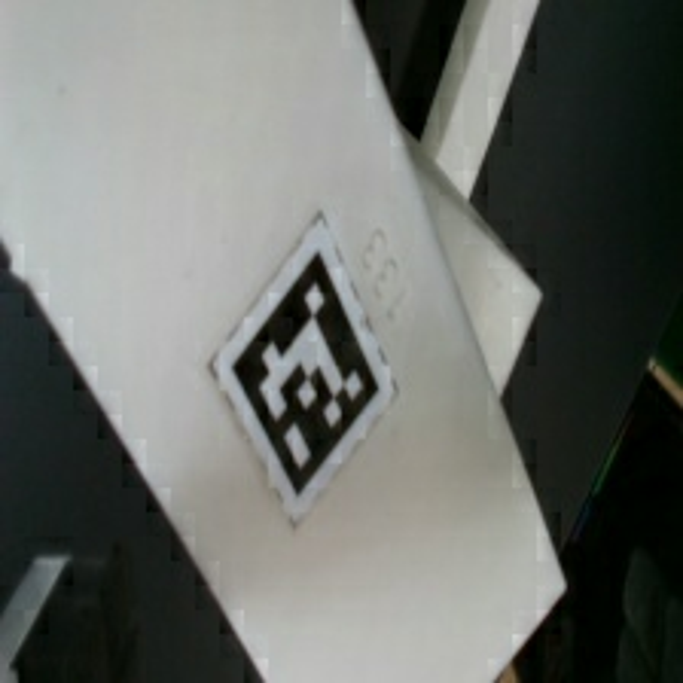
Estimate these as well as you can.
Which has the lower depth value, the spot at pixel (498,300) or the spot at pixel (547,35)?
the spot at pixel (498,300)
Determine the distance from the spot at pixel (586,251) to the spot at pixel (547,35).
~76mm
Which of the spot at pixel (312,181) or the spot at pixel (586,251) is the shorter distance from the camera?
the spot at pixel (312,181)
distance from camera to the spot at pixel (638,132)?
~269mm
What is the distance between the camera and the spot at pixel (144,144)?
~79mm
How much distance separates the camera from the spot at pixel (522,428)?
~299mm
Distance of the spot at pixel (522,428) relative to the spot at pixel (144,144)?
~267mm
